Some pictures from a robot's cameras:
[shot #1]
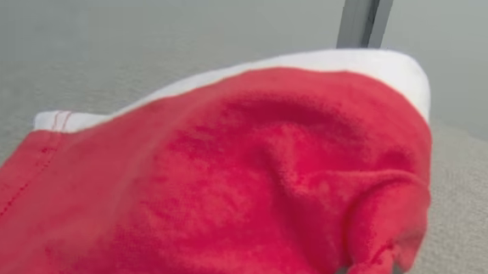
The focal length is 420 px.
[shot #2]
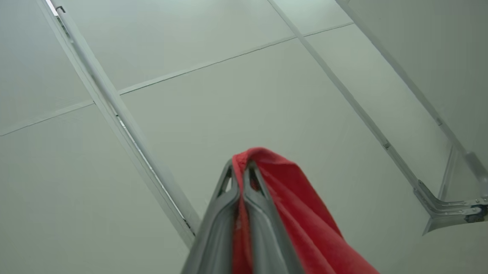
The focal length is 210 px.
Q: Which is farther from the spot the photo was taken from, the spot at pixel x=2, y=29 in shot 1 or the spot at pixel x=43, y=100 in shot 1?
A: the spot at pixel x=2, y=29 in shot 1
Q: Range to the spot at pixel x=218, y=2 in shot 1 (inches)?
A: 28.7in
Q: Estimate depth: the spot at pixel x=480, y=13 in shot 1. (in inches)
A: 20.8in
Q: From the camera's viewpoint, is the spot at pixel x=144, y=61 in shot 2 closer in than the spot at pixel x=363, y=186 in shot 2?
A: yep
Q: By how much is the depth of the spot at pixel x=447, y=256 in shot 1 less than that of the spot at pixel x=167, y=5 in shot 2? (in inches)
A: 28.4in
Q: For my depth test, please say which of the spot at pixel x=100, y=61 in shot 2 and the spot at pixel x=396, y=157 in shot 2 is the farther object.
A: the spot at pixel x=396, y=157 in shot 2
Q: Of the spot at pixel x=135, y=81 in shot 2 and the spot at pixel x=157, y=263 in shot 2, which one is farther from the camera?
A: the spot at pixel x=135, y=81 in shot 2
